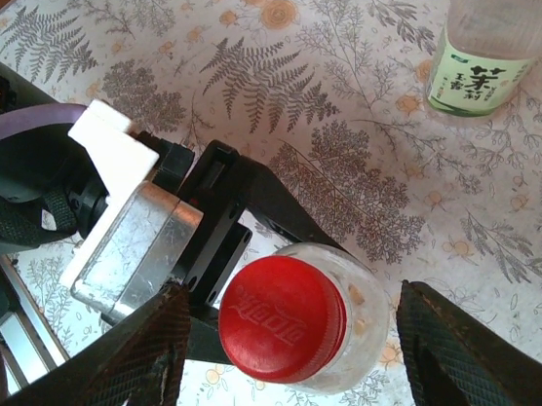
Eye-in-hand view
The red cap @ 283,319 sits 0.3 inches from the gripper's fingertips.
